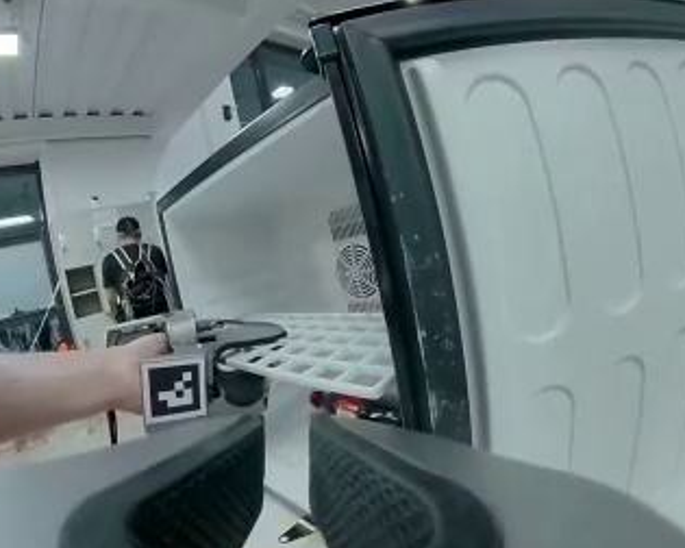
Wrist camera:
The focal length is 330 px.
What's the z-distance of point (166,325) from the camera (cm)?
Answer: Maybe 27.7 centimetres.
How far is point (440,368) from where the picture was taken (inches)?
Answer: 6.4 inches.
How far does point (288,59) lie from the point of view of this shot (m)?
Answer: The depth is 4.872 metres.
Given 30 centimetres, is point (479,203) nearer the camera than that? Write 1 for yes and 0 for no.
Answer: 1
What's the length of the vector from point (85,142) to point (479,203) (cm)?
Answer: About 370.5 centimetres apart.
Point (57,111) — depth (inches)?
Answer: I'd say 84.8 inches.
